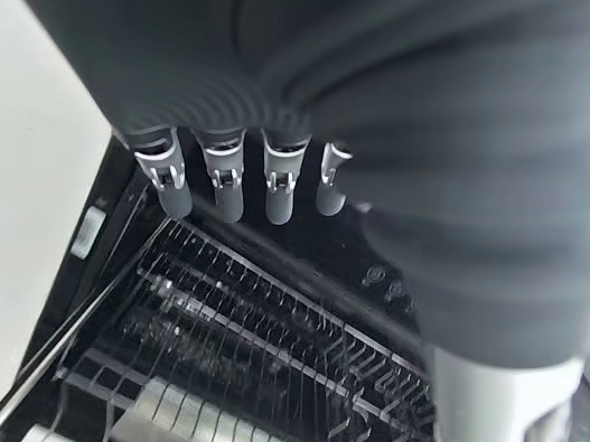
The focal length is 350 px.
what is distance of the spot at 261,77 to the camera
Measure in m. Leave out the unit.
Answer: 0.073
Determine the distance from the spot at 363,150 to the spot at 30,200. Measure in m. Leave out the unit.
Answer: 0.328
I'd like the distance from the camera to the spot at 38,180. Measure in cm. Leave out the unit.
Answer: 28.2
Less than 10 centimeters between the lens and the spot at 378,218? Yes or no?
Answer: Yes.
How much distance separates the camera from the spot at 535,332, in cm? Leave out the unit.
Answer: 6.5
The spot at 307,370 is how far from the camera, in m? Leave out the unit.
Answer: 0.395
